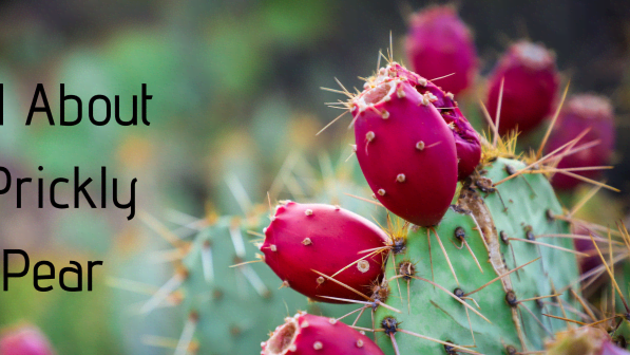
### Tell me the distance from the viewpoint to the magenta cactus fruit at pixel 405,147.
Options: 130 mm | 1107 mm | 265 mm | 542 mm
265 mm

### Would you say the spot at pixel 513,206 sits under 500 mm away from the camera?
Options: Yes | No
Yes

### What is the direct line distance between the magenta cactus fruit at pixel 405,147 and the spot at pixel 513,206?
Options: 46 mm | 98 mm | 21 mm
98 mm

### From this vantage point, how far off is the green cactus pad at pixel 496,337?
Options: 184 mm | 309 mm
309 mm

